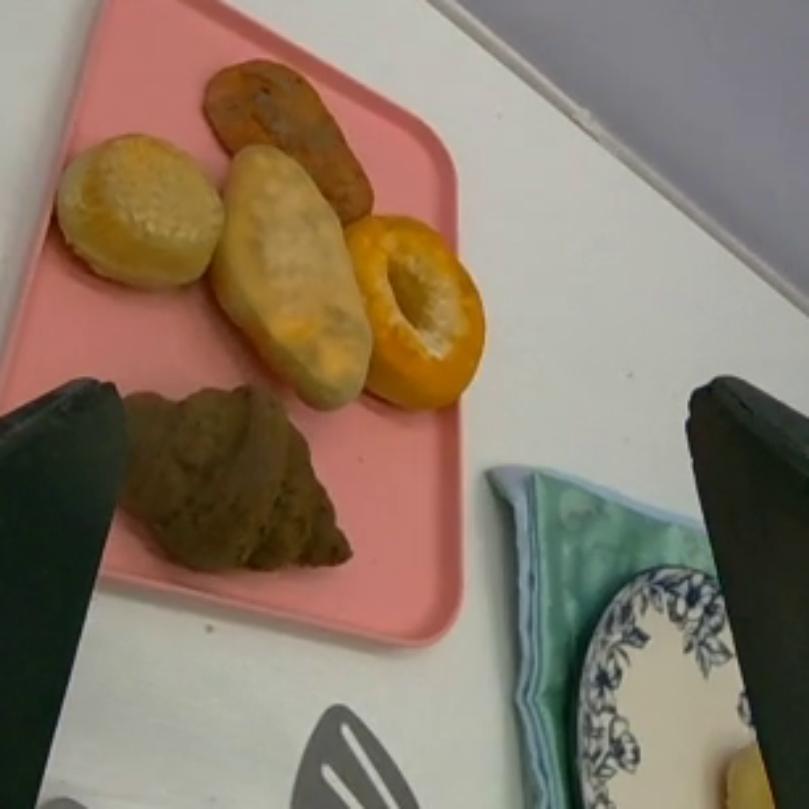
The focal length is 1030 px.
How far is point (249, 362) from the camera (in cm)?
44.6
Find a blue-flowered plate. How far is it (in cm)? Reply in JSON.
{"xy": [660, 710], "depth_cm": 51.6}
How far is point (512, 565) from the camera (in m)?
0.506
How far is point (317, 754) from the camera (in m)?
0.390
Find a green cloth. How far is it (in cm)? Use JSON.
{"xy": [583, 536], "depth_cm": 52.3}
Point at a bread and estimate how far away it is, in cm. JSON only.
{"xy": [138, 209], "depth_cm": 39.8}
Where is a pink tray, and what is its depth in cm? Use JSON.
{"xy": [391, 465], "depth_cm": 47.8}
